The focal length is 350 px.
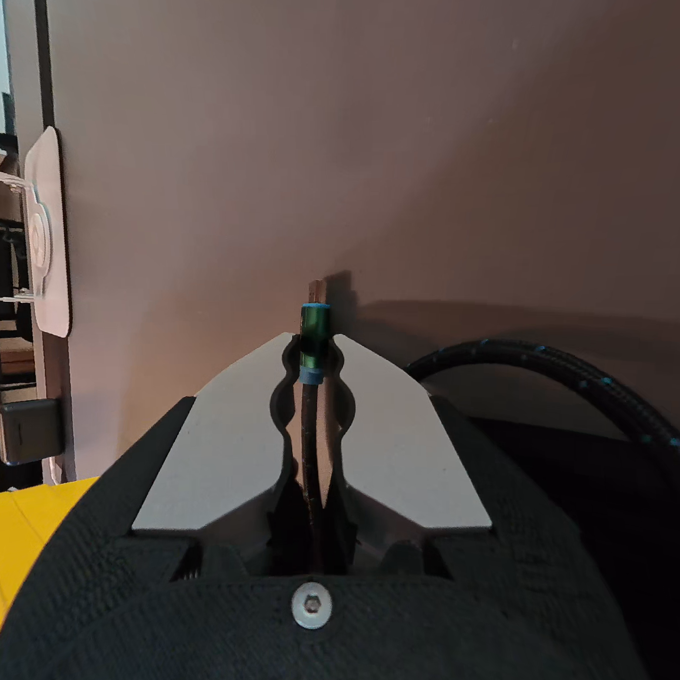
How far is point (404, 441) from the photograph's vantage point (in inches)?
3.18

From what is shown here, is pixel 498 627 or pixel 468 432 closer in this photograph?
pixel 498 627

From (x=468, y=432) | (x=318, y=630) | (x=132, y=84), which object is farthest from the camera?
(x=132, y=84)

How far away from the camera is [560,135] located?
10.0 cm

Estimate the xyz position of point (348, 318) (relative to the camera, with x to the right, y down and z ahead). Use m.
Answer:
(0.003, -0.008, 0.144)

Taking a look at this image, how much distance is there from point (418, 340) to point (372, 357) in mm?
23

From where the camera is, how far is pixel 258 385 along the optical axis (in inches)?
3.79

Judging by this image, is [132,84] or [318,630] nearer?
[318,630]

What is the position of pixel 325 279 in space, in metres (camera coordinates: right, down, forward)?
(-0.007, -0.025, 0.151)

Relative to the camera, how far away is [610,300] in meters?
0.094

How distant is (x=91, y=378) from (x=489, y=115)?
402 millimetres

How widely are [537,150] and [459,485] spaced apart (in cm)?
9.2

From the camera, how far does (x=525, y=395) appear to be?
106 mm

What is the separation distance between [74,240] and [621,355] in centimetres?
45.5

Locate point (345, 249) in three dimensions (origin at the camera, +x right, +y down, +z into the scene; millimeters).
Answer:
(1, -36, 144)

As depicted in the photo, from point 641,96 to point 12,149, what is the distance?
2207 mm

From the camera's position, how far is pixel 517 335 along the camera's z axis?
0.107 meters

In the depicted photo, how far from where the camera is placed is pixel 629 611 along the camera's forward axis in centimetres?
7.7

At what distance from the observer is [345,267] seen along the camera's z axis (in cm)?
14.4

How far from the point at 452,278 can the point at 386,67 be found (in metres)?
0.079

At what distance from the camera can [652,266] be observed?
0.089 meters

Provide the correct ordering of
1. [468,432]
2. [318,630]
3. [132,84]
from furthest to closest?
[132,84] > [468,432] > [318,630]
